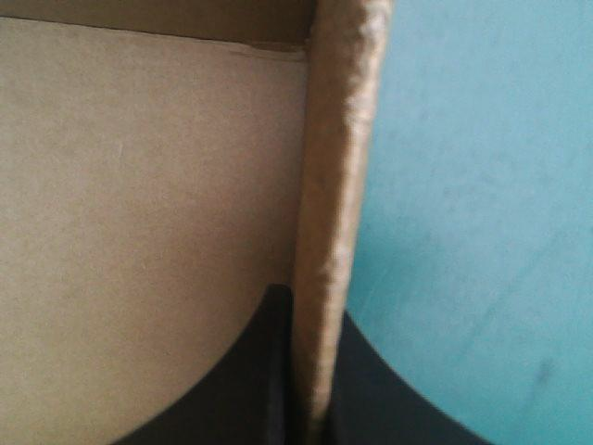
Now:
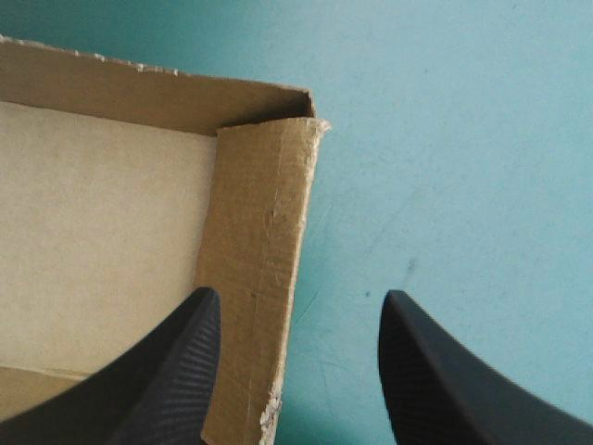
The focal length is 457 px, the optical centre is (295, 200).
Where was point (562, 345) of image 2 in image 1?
out of view
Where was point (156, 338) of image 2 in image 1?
on the gripper
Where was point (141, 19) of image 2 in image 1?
out of view
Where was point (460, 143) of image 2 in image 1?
out of view
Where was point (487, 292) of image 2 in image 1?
out of view
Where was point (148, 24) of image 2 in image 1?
out of view
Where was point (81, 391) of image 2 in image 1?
on the gripper
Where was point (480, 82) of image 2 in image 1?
out of view
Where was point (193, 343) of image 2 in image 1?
on the gripper
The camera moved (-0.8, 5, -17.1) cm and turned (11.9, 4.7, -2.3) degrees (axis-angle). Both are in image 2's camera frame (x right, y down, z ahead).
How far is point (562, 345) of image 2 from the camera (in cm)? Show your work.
In image 1: out of view, so can't triangulate
Estimated depth ~ 32.8 cm
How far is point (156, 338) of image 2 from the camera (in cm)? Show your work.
In image 1: it moves with the camera, so can't triangulate
Estimated depth ~ 9.2 cm
